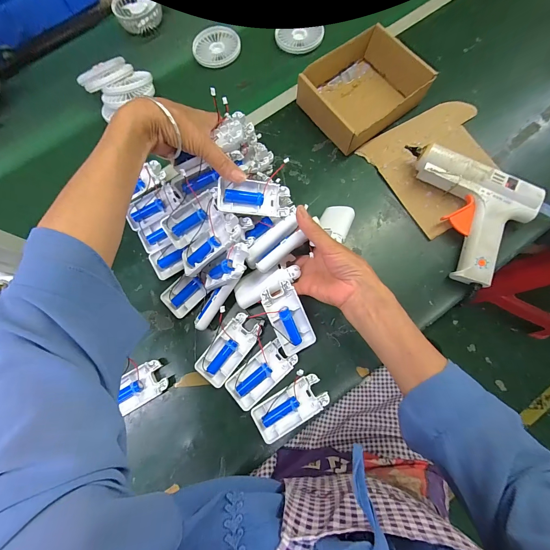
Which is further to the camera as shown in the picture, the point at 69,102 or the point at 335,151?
the point at 69,102

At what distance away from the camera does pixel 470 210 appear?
14.96 inches

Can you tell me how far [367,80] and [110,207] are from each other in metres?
0.46

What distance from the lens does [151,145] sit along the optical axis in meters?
0.28

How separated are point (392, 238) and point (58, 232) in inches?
15.47

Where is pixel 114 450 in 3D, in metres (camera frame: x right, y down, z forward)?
(-0.100, 0.109, 0.169)

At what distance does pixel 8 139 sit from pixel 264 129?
45.6 centimetres

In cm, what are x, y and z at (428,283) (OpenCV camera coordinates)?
(21.8, 1.2, 38.5)

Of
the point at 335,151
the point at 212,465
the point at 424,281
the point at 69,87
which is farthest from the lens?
the point at 69,87

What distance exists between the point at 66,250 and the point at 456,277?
43.6 cm

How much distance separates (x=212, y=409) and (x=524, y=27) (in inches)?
31.44

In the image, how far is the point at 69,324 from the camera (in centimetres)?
19.1

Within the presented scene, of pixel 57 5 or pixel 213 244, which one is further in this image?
pixel 57 5

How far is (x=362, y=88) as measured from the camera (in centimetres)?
45.7

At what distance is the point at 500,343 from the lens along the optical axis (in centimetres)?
100.5

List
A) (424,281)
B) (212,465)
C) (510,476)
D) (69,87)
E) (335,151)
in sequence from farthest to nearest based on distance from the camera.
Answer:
(69,87), (335,151), (424,281), (212,465), (510,476)

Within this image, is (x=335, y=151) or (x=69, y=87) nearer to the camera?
(x=335, y=151)

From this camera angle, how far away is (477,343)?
40.34 inches

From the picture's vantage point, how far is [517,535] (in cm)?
19.0

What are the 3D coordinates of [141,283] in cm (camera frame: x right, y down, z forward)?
(-19.6, 1.3, 39.7)

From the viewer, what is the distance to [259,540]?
198 millimetres

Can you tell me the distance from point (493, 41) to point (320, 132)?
1.139ft

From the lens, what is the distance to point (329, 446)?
54.0cm
